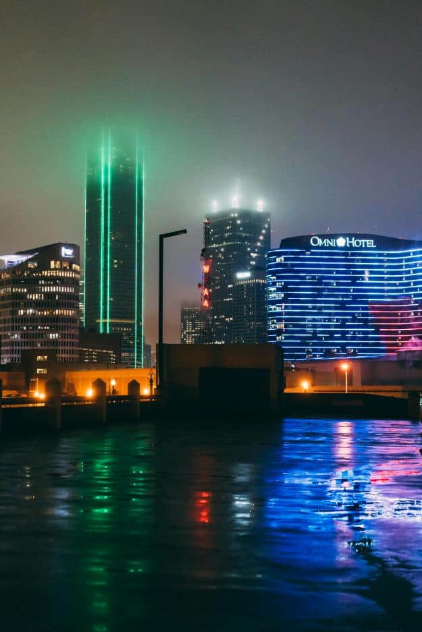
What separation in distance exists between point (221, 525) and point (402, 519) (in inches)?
122

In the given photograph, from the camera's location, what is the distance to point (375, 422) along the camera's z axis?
5238cm

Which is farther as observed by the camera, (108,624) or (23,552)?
(23,552)

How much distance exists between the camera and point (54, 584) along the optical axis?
9.33 meters

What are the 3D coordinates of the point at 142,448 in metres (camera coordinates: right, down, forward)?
(-2.53, 4.87, 30.14)

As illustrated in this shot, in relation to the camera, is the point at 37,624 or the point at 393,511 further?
the point at 393,511

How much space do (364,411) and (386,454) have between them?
126 feet

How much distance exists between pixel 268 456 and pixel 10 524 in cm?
1406

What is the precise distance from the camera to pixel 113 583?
9.36m

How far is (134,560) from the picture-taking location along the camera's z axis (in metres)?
10.6

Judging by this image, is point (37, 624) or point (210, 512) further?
point (210, 512)

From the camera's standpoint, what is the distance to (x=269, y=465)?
931 inches

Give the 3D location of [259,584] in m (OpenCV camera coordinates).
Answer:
(0.55, 3.06, 9.32)

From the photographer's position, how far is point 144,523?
45.1ft

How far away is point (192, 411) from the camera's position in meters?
60.5

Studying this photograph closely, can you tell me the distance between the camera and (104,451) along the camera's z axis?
2844cm

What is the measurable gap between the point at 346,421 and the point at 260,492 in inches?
1408

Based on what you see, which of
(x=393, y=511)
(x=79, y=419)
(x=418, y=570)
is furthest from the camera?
(x=79, y=419)

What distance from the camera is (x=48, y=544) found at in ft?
38.6

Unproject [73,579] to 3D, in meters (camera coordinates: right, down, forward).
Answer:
(-1.61, 3.08, 9.59)

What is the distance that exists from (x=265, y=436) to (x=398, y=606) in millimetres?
29485

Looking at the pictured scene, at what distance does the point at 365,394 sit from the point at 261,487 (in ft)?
172

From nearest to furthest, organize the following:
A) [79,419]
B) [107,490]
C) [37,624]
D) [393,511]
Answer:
[37,624], [393,511], [107,490], [79,419]
